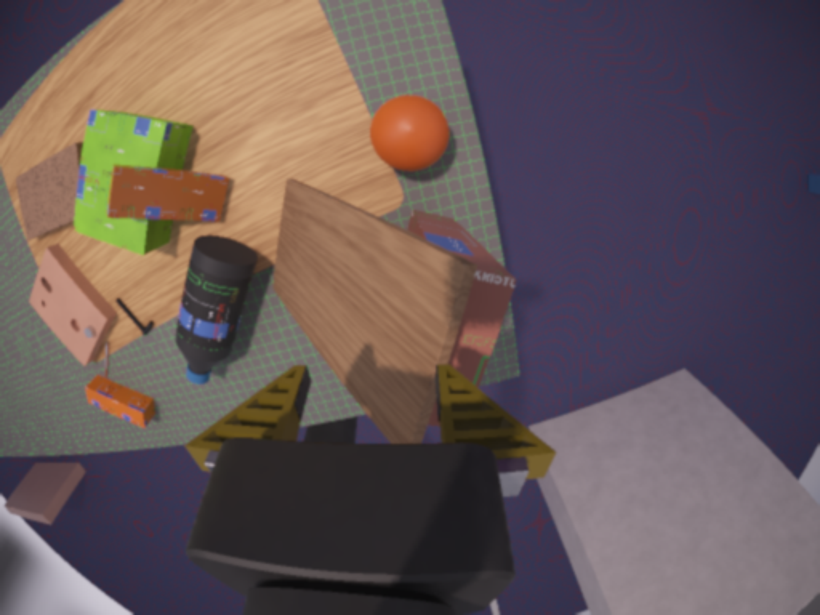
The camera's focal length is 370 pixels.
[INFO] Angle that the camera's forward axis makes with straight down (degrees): 23 deg
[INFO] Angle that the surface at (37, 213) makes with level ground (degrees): 0 deg
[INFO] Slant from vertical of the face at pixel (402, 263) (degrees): 32 deg
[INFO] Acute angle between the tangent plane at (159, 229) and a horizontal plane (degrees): 90 deg
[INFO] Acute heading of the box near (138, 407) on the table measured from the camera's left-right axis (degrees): 18 deg
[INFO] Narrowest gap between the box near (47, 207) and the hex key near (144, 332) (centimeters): 11.0 centimeters
